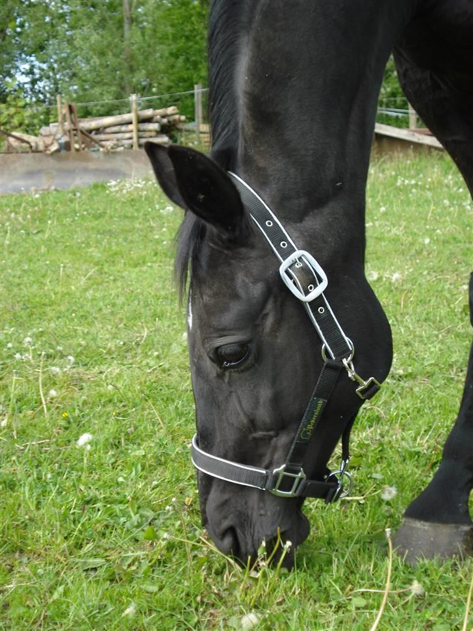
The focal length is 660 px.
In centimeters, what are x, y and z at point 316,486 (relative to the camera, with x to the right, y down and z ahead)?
(24, 53, 203)

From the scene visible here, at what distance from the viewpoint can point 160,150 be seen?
1.88m

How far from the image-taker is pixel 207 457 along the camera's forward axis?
2008 mm

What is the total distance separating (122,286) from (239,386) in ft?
12.7

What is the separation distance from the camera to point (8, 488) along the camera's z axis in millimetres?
2740

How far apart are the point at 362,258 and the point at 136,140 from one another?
576 inches

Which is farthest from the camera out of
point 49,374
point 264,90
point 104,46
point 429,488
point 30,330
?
point 104,46

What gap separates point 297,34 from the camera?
191 cm

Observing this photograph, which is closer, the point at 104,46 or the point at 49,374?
the point at 49,374

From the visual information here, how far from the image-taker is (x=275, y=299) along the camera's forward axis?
190cm

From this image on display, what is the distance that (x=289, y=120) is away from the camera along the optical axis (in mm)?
1933

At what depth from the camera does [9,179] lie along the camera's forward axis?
1188 cm

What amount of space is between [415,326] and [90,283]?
2.85m

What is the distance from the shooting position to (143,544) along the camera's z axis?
7.72 feet

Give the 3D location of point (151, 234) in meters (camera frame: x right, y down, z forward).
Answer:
(-0.99, -0.95, 7.72)

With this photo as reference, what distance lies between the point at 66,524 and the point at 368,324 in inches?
53.4

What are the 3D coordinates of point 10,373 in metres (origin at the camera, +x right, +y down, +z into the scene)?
(-1.32, 0.34, 3.87)

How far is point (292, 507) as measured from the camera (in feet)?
6.72

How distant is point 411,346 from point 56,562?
263 cm

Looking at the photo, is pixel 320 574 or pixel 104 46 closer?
pixel 320 574

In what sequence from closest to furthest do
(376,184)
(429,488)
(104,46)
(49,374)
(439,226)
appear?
1. (429,488)
2. (49,374)
3. (439,226)
4. (376,184)
5. (104,46)

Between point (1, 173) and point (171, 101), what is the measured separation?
58.9ft

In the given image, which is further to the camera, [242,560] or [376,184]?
[376,184]
